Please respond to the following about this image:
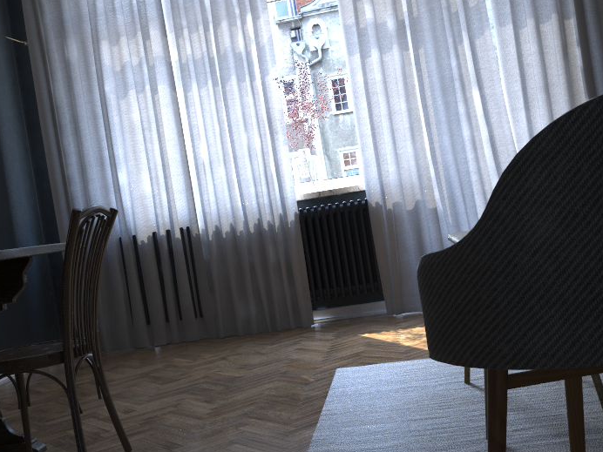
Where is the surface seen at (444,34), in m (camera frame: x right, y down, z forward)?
(0.84, -1.13, 4.67)

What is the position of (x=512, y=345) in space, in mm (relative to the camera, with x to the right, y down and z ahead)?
(372, 211, 1385)

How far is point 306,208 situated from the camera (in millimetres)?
4870

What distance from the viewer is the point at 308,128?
16.8 feet

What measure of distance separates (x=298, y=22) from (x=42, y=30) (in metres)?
1.69

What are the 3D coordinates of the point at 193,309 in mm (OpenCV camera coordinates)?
(-700, 540, 4942)

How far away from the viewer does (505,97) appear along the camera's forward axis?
470 centimetres

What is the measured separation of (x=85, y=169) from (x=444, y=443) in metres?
3.55

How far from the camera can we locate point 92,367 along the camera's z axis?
248 centimetres

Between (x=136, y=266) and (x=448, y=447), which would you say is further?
(x=136, y=266)

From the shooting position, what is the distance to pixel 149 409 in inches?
123

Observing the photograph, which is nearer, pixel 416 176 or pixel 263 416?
pixel 263 416

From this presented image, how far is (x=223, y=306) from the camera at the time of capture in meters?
4.92

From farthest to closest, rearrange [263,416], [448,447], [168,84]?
[168,84], [263,416], [448,447]

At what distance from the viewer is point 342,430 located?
7.92 feet

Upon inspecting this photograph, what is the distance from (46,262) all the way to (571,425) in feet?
13.9

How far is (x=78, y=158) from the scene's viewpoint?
5.00 meters

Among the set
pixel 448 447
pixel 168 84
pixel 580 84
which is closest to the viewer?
pixel 448 447

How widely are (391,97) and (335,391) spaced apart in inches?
90.2

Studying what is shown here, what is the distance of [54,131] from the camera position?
5.03 meters

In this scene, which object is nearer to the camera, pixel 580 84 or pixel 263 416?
pixel 263 416

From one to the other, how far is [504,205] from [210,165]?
12.0 feet

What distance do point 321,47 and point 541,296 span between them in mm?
4072
